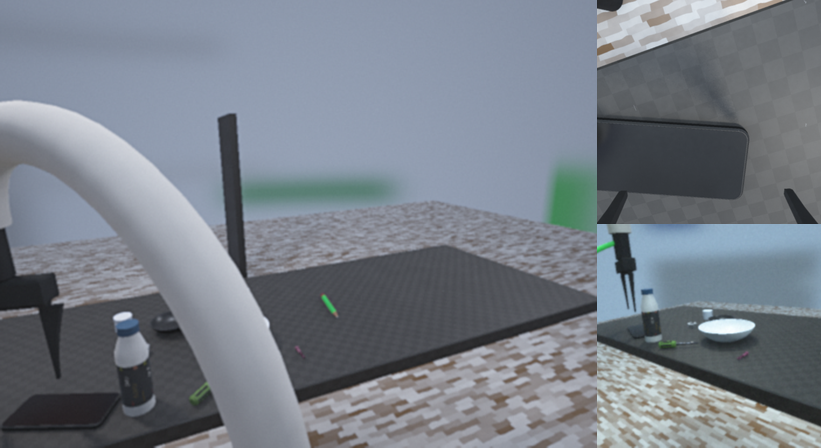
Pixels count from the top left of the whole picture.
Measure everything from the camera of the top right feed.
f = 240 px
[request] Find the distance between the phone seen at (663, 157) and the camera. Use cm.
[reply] 20.8
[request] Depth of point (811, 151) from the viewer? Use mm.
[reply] 212
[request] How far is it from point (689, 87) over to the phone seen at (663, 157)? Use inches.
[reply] 2.5
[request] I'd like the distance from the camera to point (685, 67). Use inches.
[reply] 7.6
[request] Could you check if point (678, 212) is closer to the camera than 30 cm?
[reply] yes
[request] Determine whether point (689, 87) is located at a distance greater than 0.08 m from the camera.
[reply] yes
